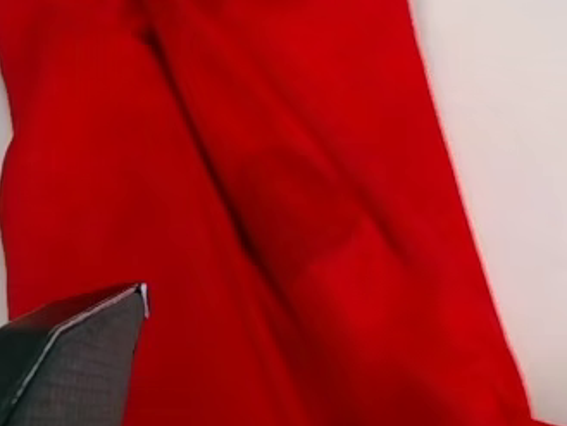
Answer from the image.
**Question:** Find the depth of the spot at pixel x=531, y=399.
(A) 18.5 cm (B) 11.7 cm
**Answer:** (A)

**Question:** how far is it the spot at pixel x=107, y=121 to the spot at pixel x=264, y=28
(A) 3.0 cm (B) 6.4 cm
**Answer:** (B)

**Question:** In this picture, how far from the camera is the spot at pixel x=264, y=28?
(A) 5.8 cm (B) 46.4 cm (C) 11.6 cm (D) 23.2 cm
**Answer:** (D)

**Question:** The spot at pixel x=266, y=0 further away than the spot at pixel x=107, y=121?
(A) Yes (B) No
**Answer:** (A)

**Question:** The spot at pixel x=374, y=37 — depth?
(A) 23.7 cm (B) 34.4 cm
**Answer:** (A)

